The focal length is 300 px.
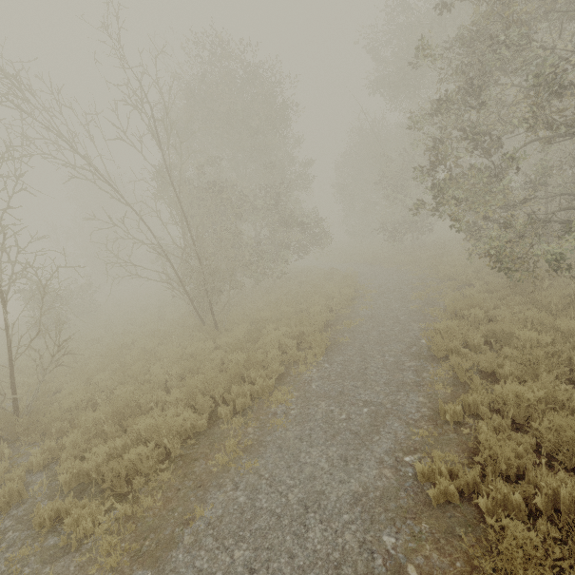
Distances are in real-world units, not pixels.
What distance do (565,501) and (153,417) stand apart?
7089 mm

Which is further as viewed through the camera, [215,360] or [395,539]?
[215,360]

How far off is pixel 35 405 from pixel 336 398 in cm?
782

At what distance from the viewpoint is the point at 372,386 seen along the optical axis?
22.7 ft

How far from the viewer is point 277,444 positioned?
5612mm

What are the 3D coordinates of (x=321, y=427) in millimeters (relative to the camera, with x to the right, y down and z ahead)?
(660, 2700, 5852)

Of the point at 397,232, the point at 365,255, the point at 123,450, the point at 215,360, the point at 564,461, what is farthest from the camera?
the point at 365,255

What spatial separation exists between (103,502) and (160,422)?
1.42 metres

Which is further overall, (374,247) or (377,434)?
(374,247)

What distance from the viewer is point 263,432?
19.7 feet

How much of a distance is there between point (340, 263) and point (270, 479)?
22.4 metres

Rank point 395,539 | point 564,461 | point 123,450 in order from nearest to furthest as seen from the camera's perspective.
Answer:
point 395,539, point 564,461, point 123,450

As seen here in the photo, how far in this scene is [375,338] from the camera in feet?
31.0

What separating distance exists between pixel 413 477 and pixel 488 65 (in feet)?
30.9

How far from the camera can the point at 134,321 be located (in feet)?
55.5

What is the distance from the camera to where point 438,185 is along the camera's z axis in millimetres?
10272

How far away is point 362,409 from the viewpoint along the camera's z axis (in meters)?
6.17

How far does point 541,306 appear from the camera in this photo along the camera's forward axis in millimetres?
8601

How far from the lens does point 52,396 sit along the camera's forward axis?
347 inches

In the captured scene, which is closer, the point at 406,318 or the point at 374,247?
the point at 406,318

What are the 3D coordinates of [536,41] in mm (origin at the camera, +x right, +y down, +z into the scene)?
(6408, -6332, 7912)

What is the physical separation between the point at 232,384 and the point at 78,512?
3.46 metres

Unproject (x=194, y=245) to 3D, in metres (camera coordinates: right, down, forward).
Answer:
(-3.61, -1.61, 11.77)
